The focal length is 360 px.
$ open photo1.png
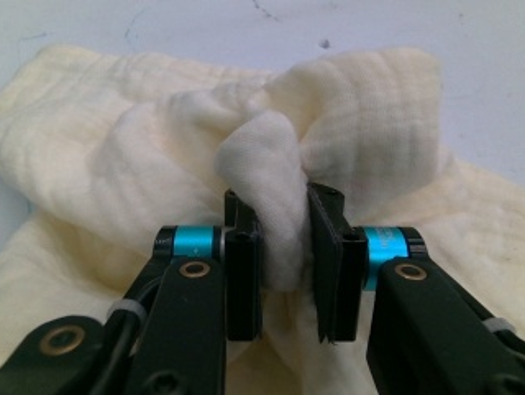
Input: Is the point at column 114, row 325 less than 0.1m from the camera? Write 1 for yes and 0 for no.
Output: 1
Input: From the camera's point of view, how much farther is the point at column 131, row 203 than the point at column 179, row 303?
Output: 0.042m
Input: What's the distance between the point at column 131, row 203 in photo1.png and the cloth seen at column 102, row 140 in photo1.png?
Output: 0.035m
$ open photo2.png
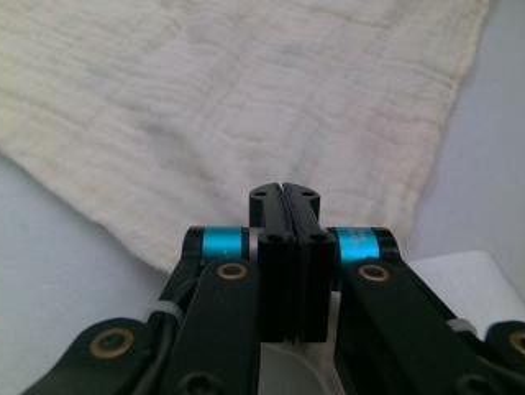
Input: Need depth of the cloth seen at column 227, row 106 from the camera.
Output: 0.156m
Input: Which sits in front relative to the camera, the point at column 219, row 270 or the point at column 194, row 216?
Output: the point at column 219, row 270
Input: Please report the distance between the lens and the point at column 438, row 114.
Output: 0.159m
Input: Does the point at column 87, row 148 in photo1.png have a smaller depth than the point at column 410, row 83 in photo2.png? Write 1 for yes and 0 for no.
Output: 1
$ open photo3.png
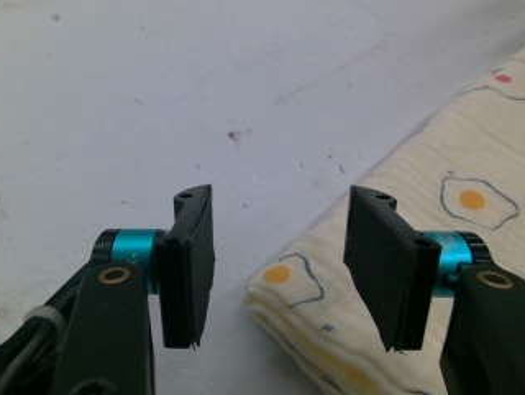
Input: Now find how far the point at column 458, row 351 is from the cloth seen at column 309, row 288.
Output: 0.060m
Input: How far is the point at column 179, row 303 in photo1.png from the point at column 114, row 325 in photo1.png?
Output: 0.012m
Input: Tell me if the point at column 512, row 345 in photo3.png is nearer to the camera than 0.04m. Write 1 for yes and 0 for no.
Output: 0
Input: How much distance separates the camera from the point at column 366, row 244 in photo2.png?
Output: 0.083m
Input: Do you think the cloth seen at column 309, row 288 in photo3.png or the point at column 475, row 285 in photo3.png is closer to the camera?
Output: the point at column 475, row 285 in photo3.png
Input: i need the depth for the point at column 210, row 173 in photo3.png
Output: 0.173m
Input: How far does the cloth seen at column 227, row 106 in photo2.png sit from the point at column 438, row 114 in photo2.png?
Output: 0.093m
